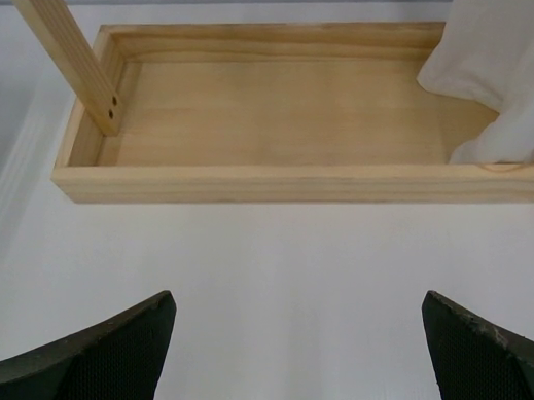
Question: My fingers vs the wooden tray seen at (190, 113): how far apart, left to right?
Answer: 141 millimetres left

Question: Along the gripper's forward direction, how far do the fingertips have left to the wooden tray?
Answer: Approximately 371 millimetres

